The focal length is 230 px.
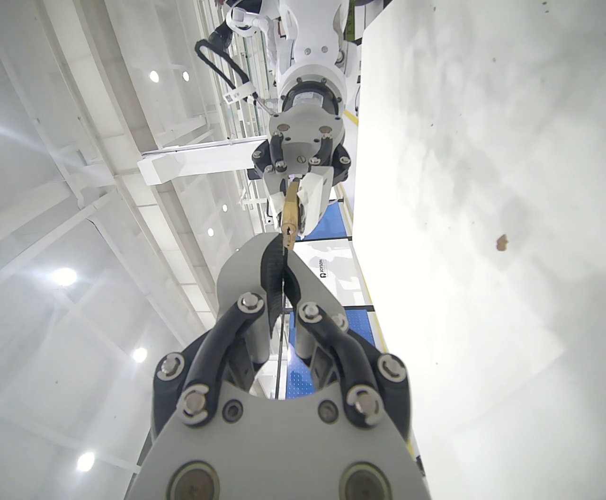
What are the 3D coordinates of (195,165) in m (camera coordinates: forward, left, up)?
(3.900, 1.592, 1.511)

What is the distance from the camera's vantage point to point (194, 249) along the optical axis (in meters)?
4.804

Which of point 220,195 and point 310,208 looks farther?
point 220,195

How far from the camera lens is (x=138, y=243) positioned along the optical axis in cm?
376.6

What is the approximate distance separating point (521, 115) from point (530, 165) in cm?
3.6

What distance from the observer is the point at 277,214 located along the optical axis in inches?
6.85

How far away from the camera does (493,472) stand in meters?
0.171

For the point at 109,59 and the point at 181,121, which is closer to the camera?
the point at 109,59

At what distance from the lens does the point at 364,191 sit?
0.606 metres

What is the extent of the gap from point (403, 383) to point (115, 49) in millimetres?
5157

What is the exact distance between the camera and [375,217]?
0.524 m

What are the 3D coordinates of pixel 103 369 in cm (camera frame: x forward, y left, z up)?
(307.8, 261.9, -166.7)

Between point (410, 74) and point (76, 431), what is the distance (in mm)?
4497

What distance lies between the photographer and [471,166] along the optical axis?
0.202 meters

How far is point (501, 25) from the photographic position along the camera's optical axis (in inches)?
5.64

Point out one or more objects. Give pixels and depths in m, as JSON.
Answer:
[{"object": "padlock", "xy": [289, 212], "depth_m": 0.160}, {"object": "key", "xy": [285, 259], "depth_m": 0.121}]

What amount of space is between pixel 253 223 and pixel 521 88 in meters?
6.424

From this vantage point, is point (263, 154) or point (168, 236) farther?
point (168, 236)
